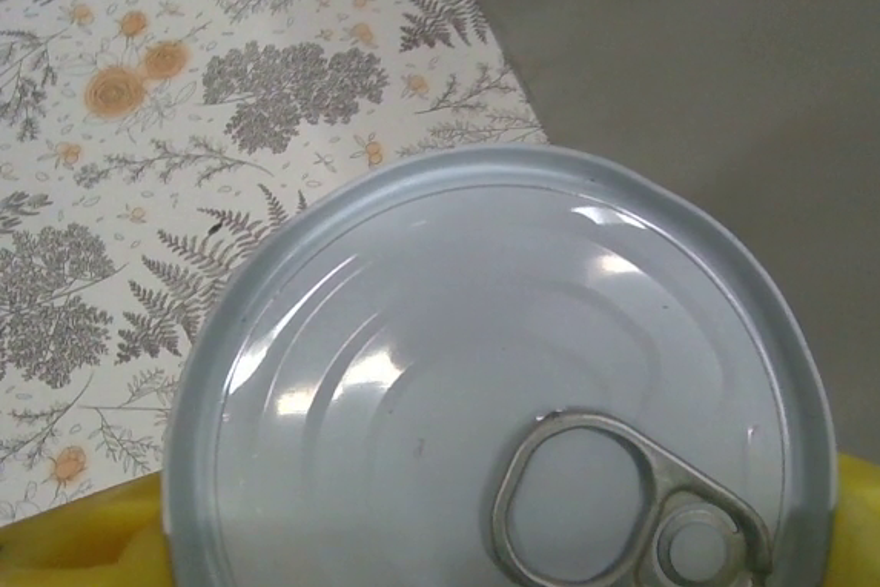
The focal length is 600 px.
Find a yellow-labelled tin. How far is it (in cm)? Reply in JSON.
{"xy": [509, 391], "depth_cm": 6.9}
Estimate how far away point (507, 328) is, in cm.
7.0
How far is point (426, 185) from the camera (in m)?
0.071
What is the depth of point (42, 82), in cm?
41.9
